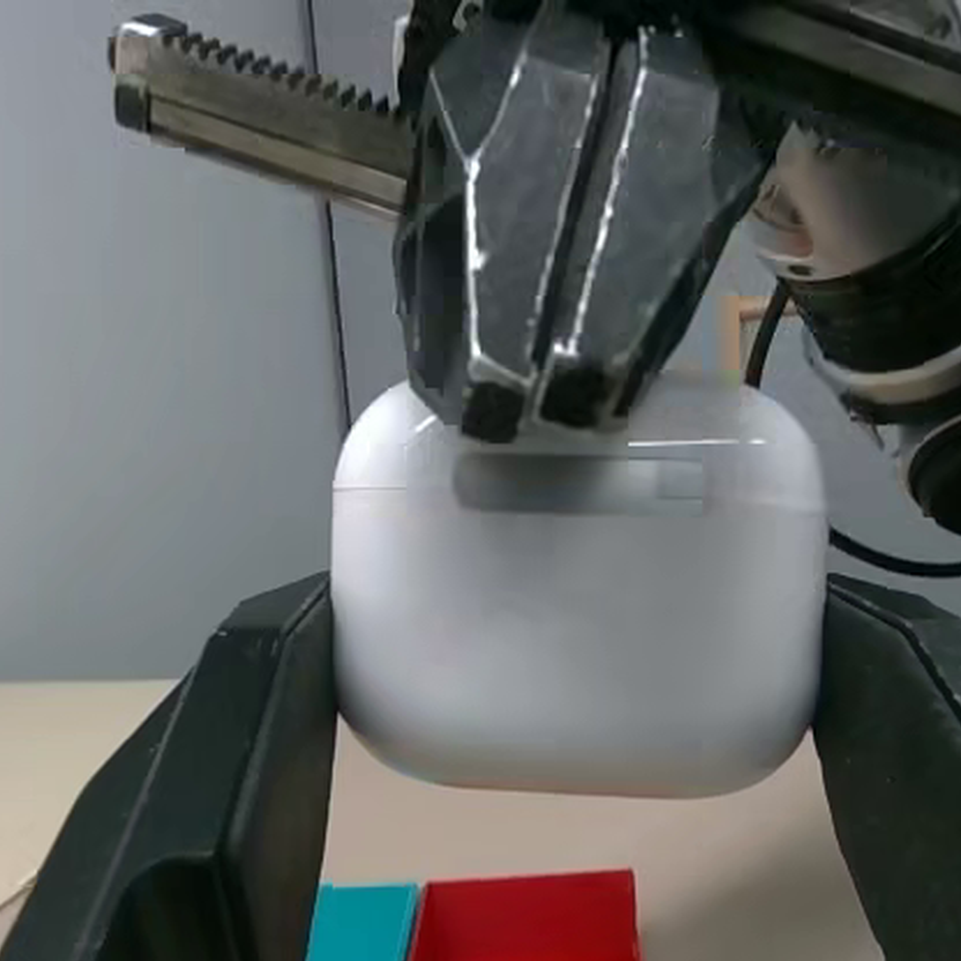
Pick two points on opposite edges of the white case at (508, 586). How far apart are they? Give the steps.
True span ≈ 4.8 cm
Edge pixels: (333, 586), (823, 586)
Span in the image = 823 - 333 = 490 px
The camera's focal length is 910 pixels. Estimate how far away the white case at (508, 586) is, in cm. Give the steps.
Depth = focal length · true span / span in the image = 910 · 4.8 / 490 = 8.9 cm
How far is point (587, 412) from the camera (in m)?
0.070
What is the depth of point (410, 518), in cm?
8.6
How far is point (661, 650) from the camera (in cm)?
8.6
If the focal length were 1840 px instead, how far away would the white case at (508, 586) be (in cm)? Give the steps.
Depth = focal length · true span / span in the image = 1840 · 4.8 / 490 = 18.0 cm
